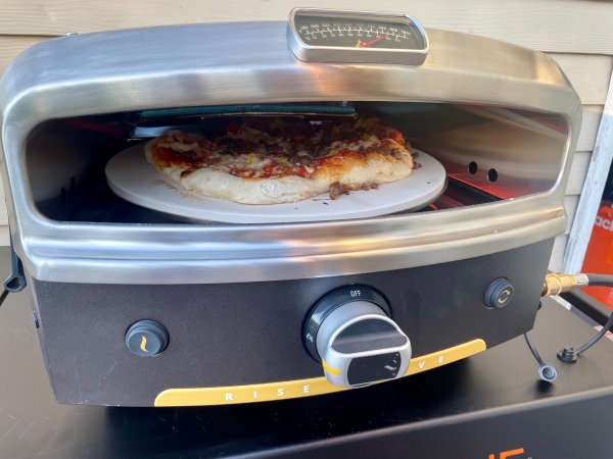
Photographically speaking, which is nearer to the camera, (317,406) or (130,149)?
(317,406)

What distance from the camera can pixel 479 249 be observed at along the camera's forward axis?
52 cm

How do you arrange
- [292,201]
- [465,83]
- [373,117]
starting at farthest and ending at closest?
[373,117], [292,201], [465,83]

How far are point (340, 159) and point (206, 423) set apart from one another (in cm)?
38

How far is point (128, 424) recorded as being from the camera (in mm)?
535

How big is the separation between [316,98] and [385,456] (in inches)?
16.3

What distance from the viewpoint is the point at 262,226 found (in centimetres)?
46

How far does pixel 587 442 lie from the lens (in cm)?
61

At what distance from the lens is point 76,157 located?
60 cm

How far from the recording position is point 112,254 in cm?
44

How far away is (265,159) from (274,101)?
9.8 inches

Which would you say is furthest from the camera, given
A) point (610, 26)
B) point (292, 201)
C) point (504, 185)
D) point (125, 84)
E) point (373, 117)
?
point (610, 26)

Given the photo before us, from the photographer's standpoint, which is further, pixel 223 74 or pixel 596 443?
pixel 596 443

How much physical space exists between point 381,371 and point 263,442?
17 centimetres

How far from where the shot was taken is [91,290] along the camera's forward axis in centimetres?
44

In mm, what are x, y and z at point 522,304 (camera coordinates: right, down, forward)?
(284, 99, 597)

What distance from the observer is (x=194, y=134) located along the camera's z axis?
31.0 inches

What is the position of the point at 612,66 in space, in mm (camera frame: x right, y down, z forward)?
(931, -496, 1381)

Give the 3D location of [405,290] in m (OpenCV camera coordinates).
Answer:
(0.11, 0.07, 0.51)

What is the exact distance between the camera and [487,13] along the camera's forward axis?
1212 millimetres

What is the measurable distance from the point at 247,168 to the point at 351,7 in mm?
719

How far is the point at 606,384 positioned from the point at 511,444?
0.16 metres

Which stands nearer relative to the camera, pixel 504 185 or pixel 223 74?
pixel 223 74
